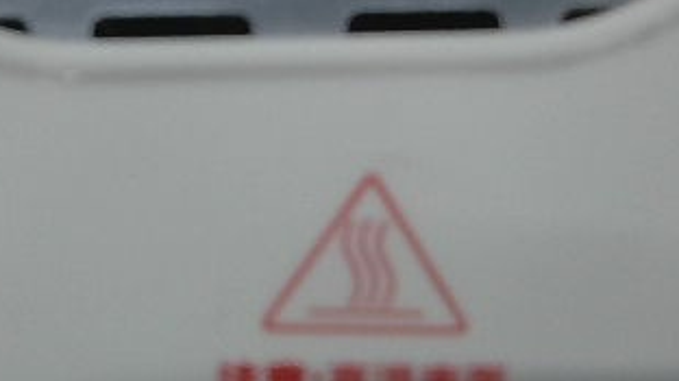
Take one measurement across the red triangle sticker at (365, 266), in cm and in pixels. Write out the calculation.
True size: about 1.4 cm
Edge pixels: (365, 177), (365, 336)
Size in pixels = 336 - 177 = 159 px
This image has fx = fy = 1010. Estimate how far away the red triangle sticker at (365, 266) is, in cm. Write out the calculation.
Distance = focal length * true size / size in pixels = 1010 * 1.4 / 159 = 8.9 cm
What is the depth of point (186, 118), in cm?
8.6
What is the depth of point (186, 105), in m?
0.09
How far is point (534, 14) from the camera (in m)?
0.09
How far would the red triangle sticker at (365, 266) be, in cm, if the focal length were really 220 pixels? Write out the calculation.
Distance = focal length * true size / size in pixels = 220 * 1.4 / 159 = 1.9 cm
